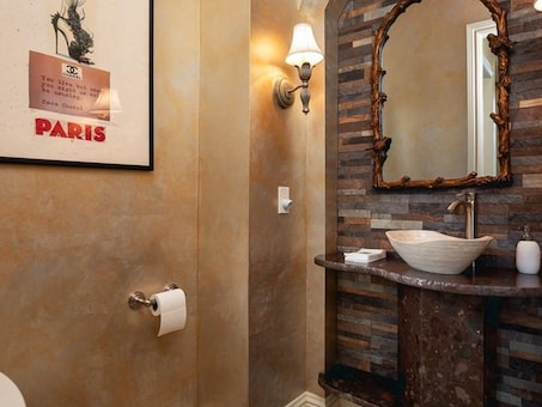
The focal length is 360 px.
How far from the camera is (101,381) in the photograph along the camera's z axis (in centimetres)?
151

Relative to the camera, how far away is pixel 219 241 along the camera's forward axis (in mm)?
1772

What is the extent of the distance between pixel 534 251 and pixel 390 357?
0.89 metres

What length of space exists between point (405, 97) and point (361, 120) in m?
0.25

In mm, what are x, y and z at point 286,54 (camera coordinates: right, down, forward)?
(85, -766, 1902)

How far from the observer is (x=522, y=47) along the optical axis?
4.95 feet

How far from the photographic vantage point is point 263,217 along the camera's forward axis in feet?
5.69

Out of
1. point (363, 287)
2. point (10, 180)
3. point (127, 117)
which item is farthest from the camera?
point (363, 287)

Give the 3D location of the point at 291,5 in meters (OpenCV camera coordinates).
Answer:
(0.11, -1.03, 1.94)

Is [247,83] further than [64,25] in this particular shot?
Yes

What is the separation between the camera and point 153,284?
5.54ft

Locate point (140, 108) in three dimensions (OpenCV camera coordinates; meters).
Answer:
(-0.56, -0.41, 1.64)

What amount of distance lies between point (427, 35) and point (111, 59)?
1448 millimetres

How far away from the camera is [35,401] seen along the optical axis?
1.34 metres

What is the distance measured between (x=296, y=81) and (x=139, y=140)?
2.83 ft

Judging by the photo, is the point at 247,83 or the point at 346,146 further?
the point at 346,146

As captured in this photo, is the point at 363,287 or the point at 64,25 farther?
the point at 363,287

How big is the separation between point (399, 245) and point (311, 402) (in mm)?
1106

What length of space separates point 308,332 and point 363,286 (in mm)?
403

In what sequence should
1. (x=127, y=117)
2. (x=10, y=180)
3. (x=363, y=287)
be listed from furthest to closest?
(x=363, y=287) > (x=127, y=117) > (x=10, y=180)

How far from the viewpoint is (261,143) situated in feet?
5.66

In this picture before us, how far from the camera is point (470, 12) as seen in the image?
164 centimetres

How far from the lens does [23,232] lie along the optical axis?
1331 mm
